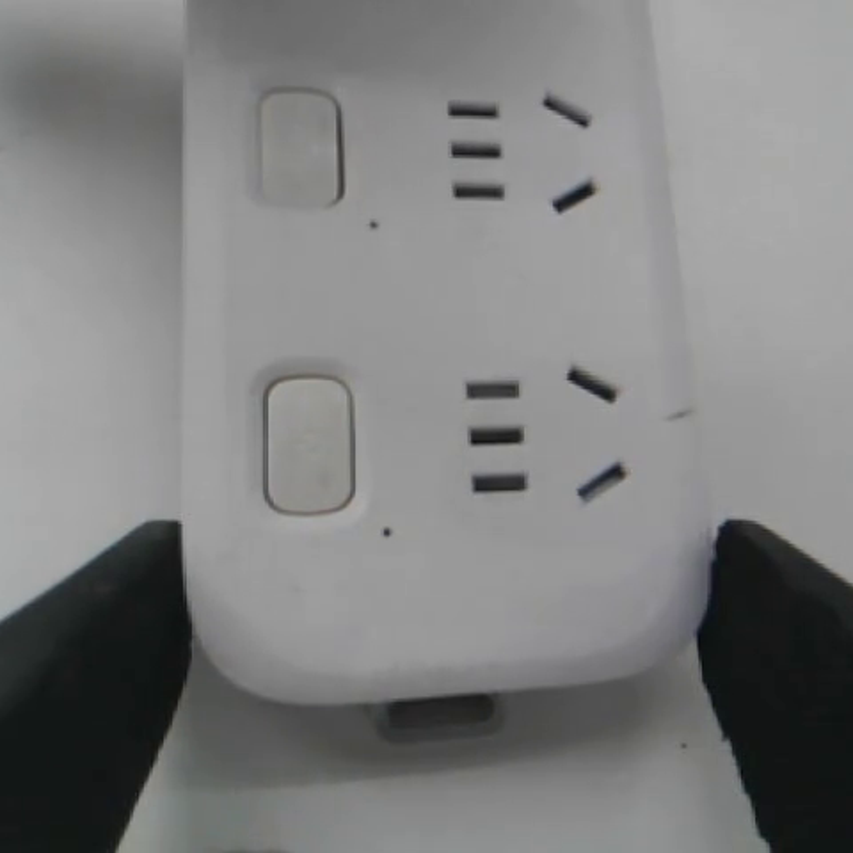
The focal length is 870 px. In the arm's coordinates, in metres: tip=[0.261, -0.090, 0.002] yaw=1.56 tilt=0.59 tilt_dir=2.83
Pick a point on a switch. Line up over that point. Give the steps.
Switch: at (308, 409)
Spot straight below the gripper: (456, 620)
Offset right in the image ≈ -0.021 m
Offset up in the image ≈ 0.027 m
Image right, in the arm's axes = (cos(yaw), sin(yaw)) = (cos(1.56), sin(1.56)) = (0.011, 1.000)
Image up, in the arm's axes = (-sin(yaw), cos(yaw)) = (-1.000, 0.011)
Move = offset right × image right + offset up × image up = -0.021 × (0.011, 1.000) + 0.027 × (-1.000, 0.011) = (-0.027, -0.021) m
New position = tip + move = (0.261, -0.090) + (-0.027, -0.021) = (0.234, -0.111) m
Length of the move = √((-0.027)² + (-0.021)²) = 0.034 m
Lined up already (within 0.02 m)? 0.034 ≥ 0.02, so no
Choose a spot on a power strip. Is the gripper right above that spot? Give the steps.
Power strip: at (445, 487)
Spot straight below the gripper: (456, 620)
Offset right in the image ≈ -0.003 m
Offset up in the image ≈ 0.017 m
Image right, in the arm's axes = (cos(yaw), sin(yaw)) = (cos(1.56), sin(1.56)) = (0.011, 1.000)
Image up, in the arm's axes = (-sin(yaw), cos(yaw)) = (-1.000, 0.011)
Move = offset right × image right + offset up × image up = -0.003 × (0.011, 1.000) + 0.017 × (-1.000, 0.011) = (-0.017, -0.003) m
New position = tip + move = (0.261, -0.090) + (-0.017, -0.003) = (0.244, -0.093) m
Length of the move = √((-0.017)² + (-0.003)²) = 0.017 m
Lined up (within 0.02 m)? 0.017 < 0.02, so yes
